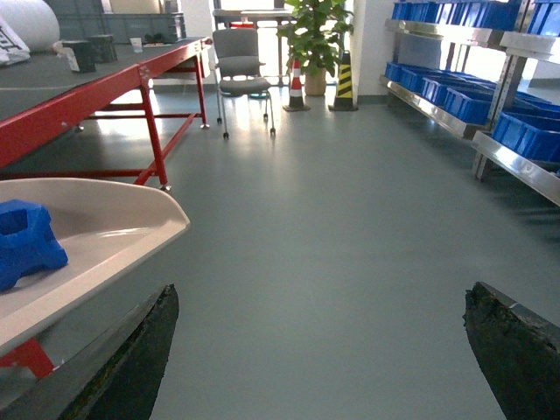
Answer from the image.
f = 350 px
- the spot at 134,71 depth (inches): 73.9
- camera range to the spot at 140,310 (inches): 3.4
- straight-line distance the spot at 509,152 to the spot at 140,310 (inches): 93.2
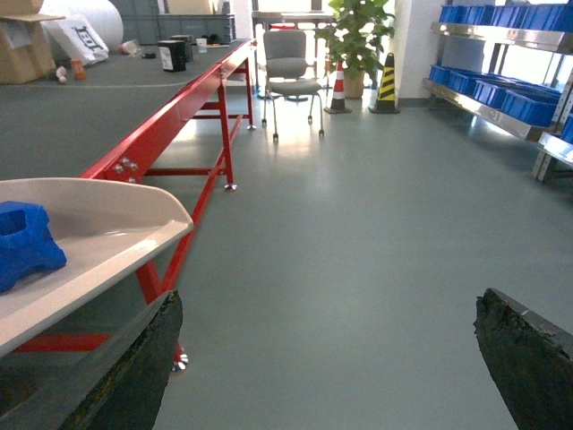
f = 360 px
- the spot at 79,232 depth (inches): 11.9
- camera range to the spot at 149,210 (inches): 11.8
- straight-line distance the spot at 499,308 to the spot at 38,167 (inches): 36.4
